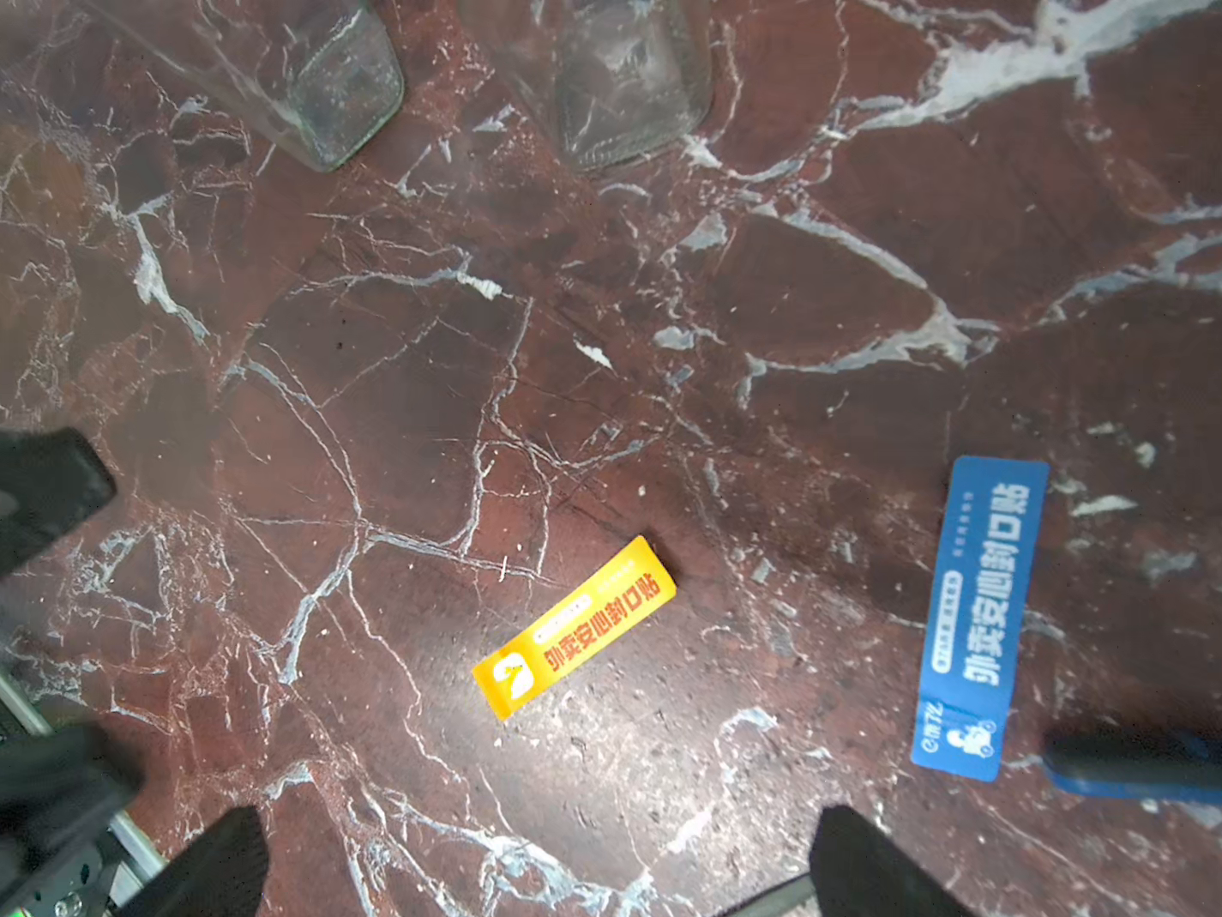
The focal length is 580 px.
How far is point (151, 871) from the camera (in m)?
0.30
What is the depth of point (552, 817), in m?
0.21
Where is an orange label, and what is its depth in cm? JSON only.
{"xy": [626, 591], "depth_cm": 19.6}
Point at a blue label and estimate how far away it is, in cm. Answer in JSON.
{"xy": [997, 491], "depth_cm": 15.3}
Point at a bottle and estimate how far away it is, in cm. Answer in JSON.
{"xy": [603, 66], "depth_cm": 20.0}
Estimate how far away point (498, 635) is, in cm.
21.8
